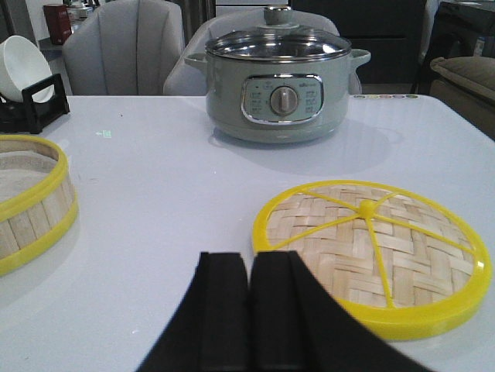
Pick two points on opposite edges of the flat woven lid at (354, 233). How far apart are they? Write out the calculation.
True span ~ 21.7 cm
Edge pixels: (288, 189), (474, 313)
Span in pixels = sqrt((474 - 288)**2 + (313 - 189)**2) = 224 px
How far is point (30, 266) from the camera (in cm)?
37.2
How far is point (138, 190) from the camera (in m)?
0.499
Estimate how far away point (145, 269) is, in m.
0.366
